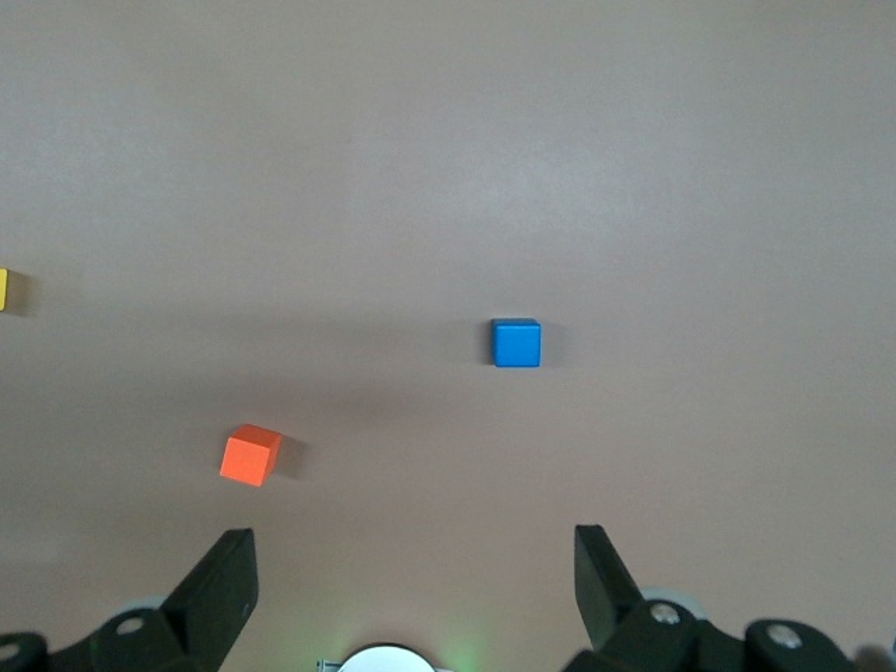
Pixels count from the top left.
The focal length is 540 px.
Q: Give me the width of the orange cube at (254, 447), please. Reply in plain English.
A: Approximately 0.057 metres.
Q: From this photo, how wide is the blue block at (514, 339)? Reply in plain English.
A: Approximately 0.051 metres.
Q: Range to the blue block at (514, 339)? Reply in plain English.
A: That's 0.599 metres.
